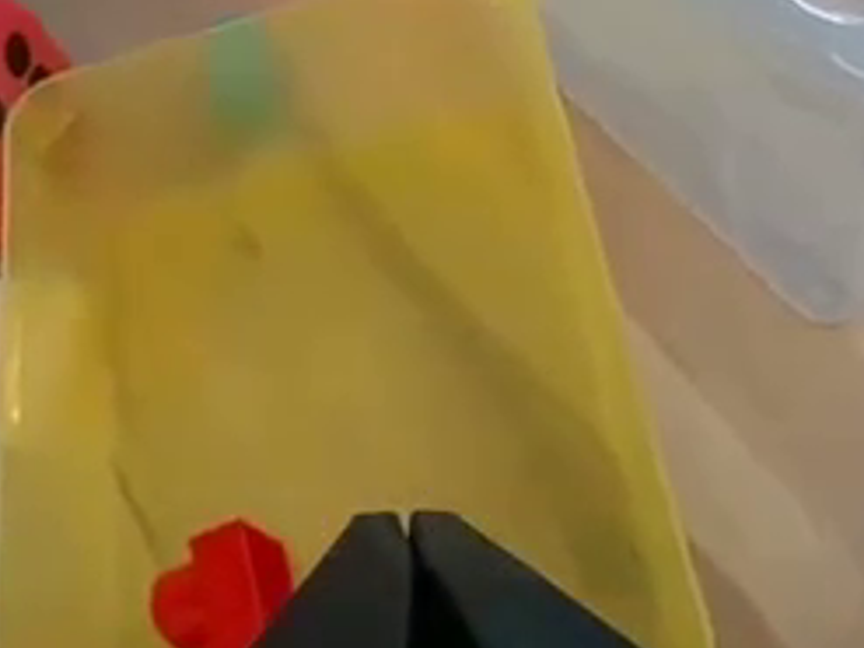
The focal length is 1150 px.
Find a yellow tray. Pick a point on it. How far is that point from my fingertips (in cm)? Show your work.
Where the fingertips would meet: pixel (428, 583), depth ≈ 10.9 cm
Yellow tray: pixel (316, 338), depth ≈ 41.3 cm
Ahead = object depth − fingertip depth = 41.3 − 10.9 = 30.4 cm
Right of the fingertips ≈ -1.1 cm
Down from the fingertips ≈ -3.7 cm
Straight-line distance = √(ahead² + right² + down²) = √(30.4² + (-1.1)² + (-3.7)²) = 30.6 cm
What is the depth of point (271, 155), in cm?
44.3
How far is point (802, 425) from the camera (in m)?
0.348
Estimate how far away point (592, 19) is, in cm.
36.7
